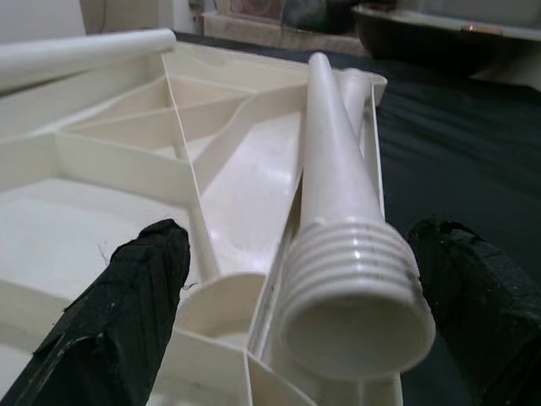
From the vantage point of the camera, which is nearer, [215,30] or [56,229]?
[56,229]

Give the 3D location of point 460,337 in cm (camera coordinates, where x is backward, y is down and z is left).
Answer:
(-7.4, 3.0, -4.1)

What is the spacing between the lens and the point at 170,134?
0.268 meters

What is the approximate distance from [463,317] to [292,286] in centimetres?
4.4

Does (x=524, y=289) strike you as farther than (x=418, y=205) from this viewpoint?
No

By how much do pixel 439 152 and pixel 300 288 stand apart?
290 millimetres

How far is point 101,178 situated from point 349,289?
18.7cm

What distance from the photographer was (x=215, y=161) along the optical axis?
0.241 metres

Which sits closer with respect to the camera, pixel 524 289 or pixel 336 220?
pixel 524 289

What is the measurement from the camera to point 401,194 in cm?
25.2

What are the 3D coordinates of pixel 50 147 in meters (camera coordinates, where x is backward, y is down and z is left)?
(-0.217, -0.033, 0.140)

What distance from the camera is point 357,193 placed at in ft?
0.415

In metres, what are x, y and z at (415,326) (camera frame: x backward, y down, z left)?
(-0.089, 0.033, -0.037)

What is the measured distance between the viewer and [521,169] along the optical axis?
0.323 m

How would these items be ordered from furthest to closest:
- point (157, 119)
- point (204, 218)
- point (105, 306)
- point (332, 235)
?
point (157, 119) > point (204, 218) > point (332, 235) > point (105, 306)

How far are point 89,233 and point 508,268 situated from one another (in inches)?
7.28

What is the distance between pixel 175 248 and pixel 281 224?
4.49 inches

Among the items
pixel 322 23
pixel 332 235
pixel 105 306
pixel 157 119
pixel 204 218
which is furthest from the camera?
pixel 322 23

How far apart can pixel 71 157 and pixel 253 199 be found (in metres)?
0.119

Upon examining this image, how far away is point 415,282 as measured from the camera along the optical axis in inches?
3.57

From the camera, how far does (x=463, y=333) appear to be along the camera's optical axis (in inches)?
2.86

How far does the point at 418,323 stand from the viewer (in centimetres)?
8.8

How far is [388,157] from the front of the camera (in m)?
0.304
